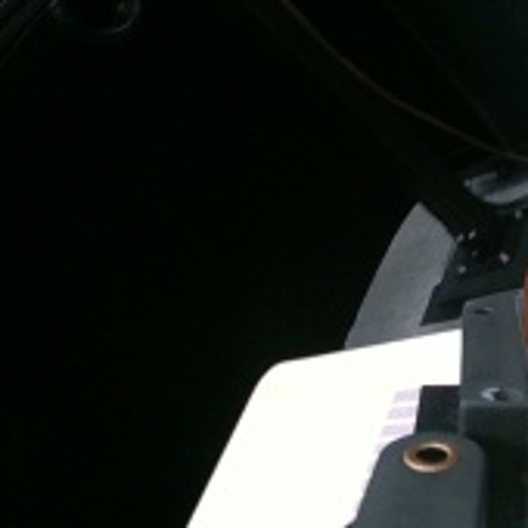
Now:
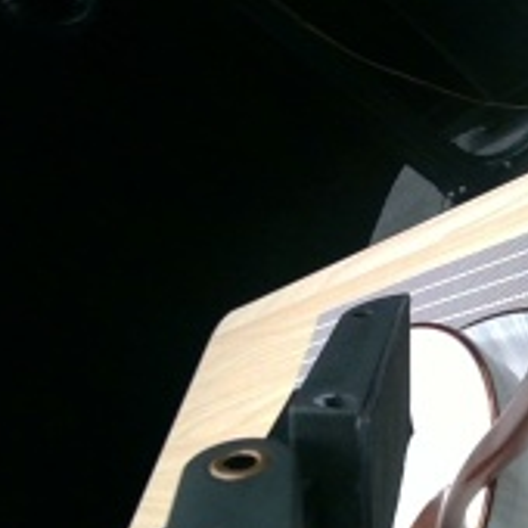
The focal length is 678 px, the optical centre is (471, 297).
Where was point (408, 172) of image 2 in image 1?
[419, 209]
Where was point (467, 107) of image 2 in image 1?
[486, 155]
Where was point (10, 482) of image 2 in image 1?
out of view
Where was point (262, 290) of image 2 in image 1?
[266, 315]
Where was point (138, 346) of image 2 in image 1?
[139, 362]
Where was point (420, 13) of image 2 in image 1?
[452, 60]
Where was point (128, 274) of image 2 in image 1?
[138, 288]
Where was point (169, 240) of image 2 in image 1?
[181, 257]
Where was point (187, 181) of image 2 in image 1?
[206, 200]
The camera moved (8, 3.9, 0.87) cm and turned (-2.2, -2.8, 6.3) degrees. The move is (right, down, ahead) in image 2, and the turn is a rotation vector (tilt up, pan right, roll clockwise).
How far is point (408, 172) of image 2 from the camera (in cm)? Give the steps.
In image 1: (419, 209)
Lens distortion: small
With the camera's turn undone = (419, 209) rotated by (2.2, 2.8, -6.3) degrees = (441, 187)
Disparity in x = 441 - 408 = 33 px
Pixels from centre = 441 - 471 = -30 px
Depth = (focal length * move right - pixels from centre * move ahead) / disparity = (678 * 8 - (-30) * 0.87) / 33 = (5424 - (-26.1)) / 33 = 5450.1 / 33 = 165.2 cm
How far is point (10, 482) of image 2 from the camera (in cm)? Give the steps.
In image 1: out of view, so can't triangulate
Depth ≈ 97.4 cm
